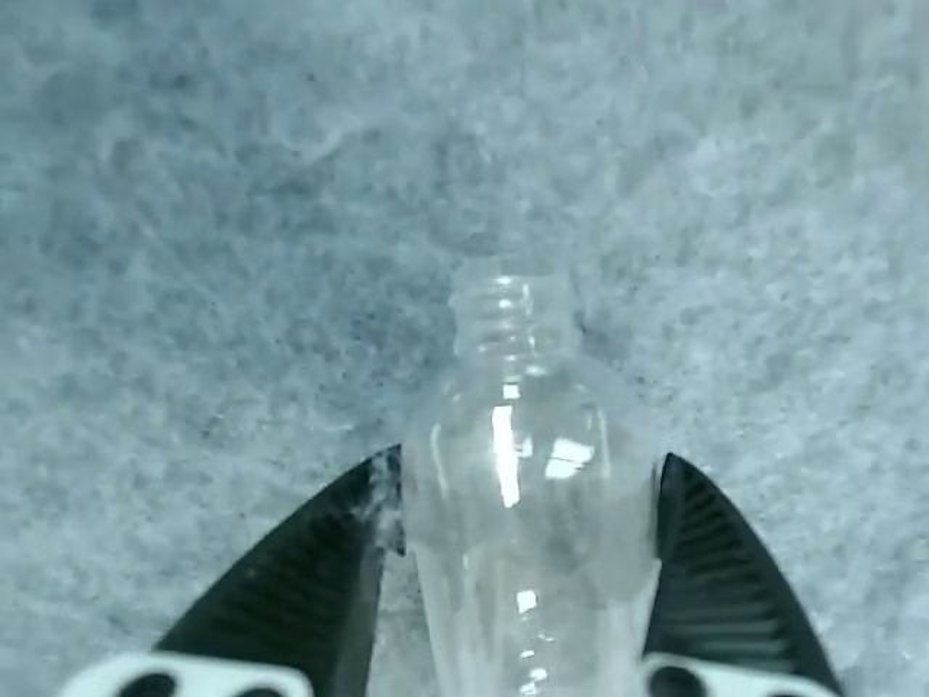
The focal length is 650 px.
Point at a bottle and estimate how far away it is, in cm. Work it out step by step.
Position in the image: (530, 487)
Edge pixels: (402, 483), (652, 473)
Apparent size = sqrt((652 - 402)^2 + (483 - 473)^2) = 250 px
True size ≈ 4.6 cm
Distance from the camera = focal length * true size / apparent size = 650 * 4.6 / 250 = 12.0 cm
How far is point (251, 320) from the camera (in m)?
0.119
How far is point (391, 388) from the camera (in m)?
0.124
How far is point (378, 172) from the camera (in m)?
0.111
